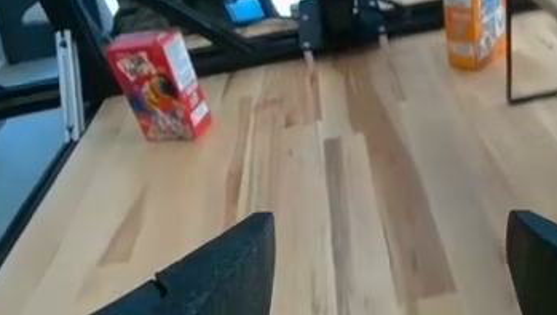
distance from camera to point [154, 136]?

65.2 cm

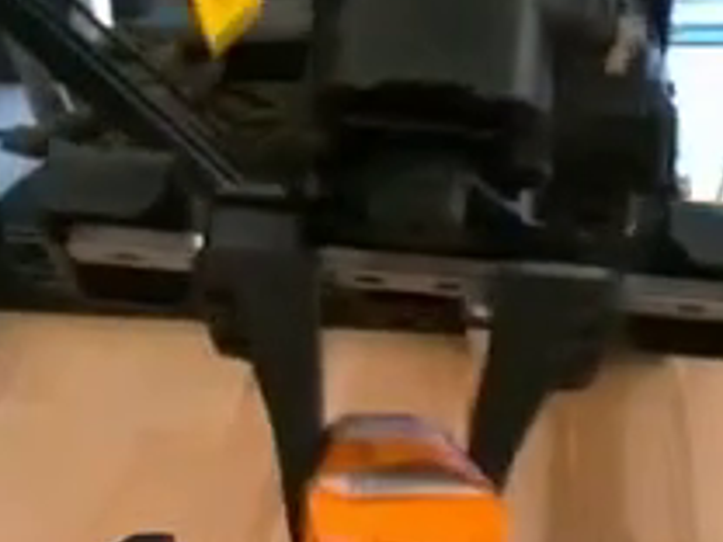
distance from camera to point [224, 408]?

60.2 cm

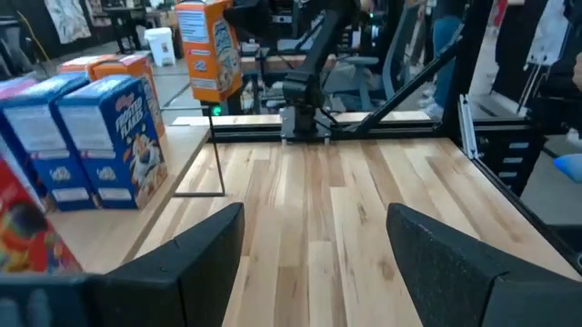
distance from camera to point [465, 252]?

6.8 cm

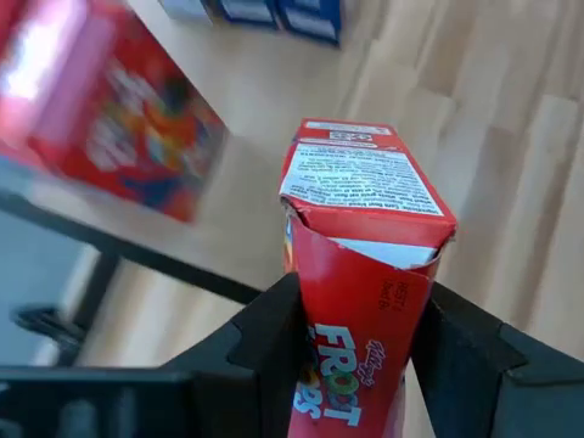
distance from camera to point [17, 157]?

15.8 cm

